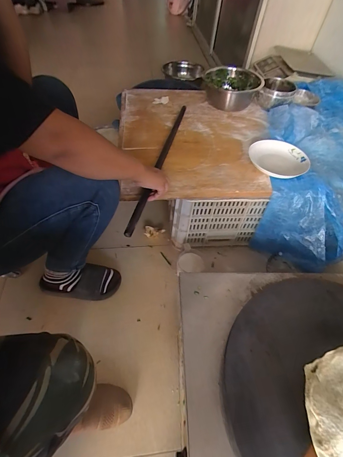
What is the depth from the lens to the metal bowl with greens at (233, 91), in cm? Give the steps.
Edges: (204, 85), (264, 85)
True span parallel to the image plane ≈ 25.1 cm
Span in the image = 264 − 204 = 60 px
Focal length ≈ 250 px
Depth = focal length × true span / span in the image = 250 × 25.1 / 60 = 104.6 cm
